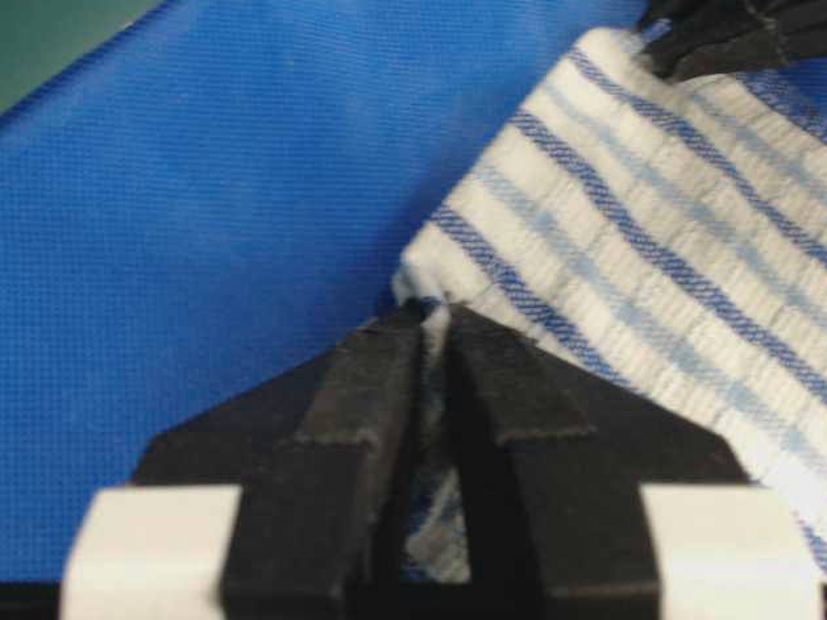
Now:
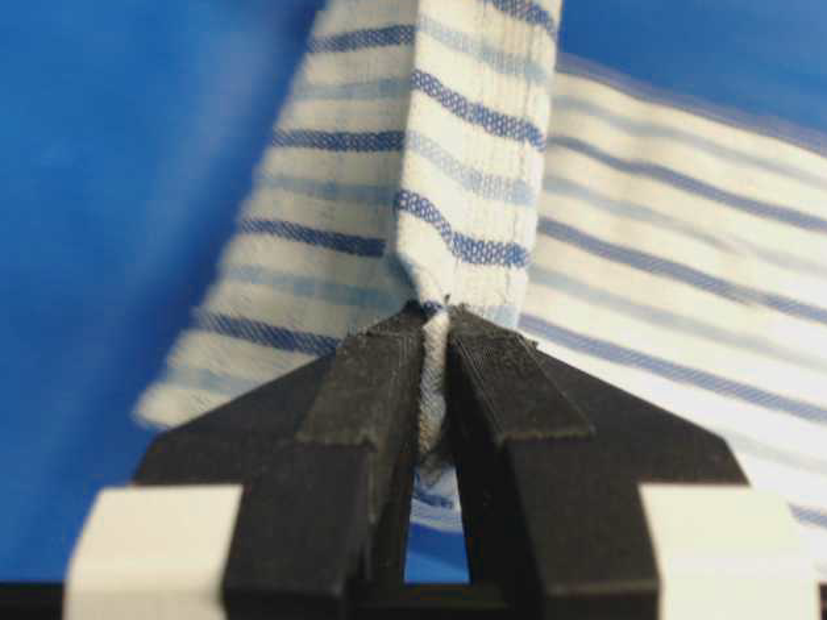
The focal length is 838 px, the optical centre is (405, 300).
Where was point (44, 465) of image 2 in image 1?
out of view
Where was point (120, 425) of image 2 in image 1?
out of view
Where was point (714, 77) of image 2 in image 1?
out of view
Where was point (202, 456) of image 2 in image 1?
on the gripper
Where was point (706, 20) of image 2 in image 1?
out of view
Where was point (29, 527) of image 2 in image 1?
out of view
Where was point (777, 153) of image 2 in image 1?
out of view
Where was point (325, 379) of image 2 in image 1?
on the gripper
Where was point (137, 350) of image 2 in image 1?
out of view
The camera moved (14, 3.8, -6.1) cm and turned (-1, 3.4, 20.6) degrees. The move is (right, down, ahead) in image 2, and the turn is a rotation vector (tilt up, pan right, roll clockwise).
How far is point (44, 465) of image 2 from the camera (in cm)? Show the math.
Same point in image 1: out of view, so can't triangulate
Depth by eye ≈ 20.4 cm
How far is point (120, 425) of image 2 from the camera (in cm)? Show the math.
Same point in image 1: out of view, so can't triangulate
Depth by eye ≈ 20.8 cm
